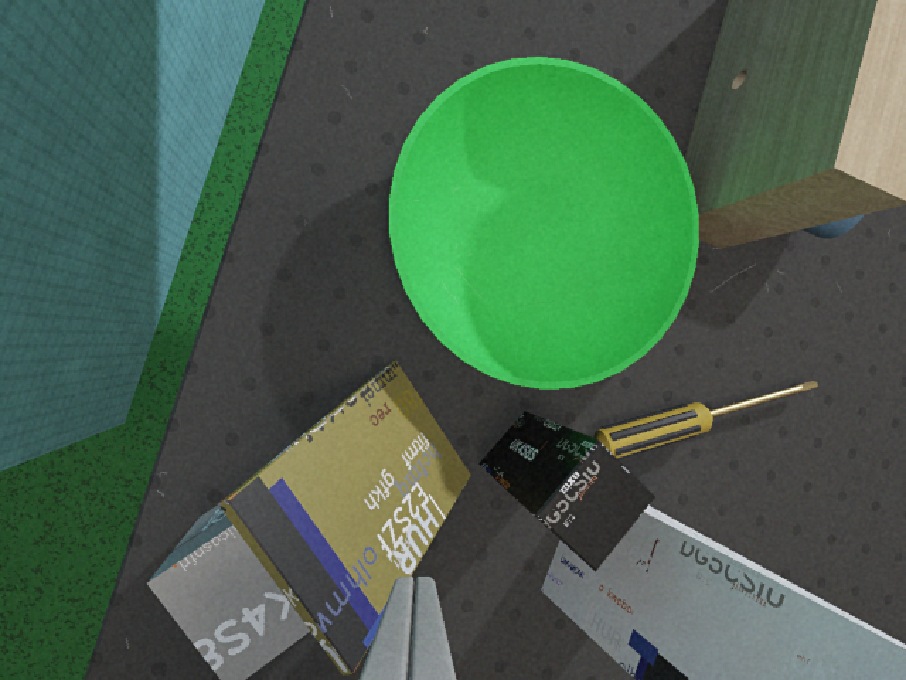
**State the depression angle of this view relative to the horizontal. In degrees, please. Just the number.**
78

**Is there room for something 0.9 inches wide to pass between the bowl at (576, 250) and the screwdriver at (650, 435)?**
yes

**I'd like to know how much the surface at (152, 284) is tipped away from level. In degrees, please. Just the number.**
90

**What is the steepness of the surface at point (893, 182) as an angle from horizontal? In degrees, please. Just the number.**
0

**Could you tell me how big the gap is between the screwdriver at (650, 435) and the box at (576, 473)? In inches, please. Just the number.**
0.5

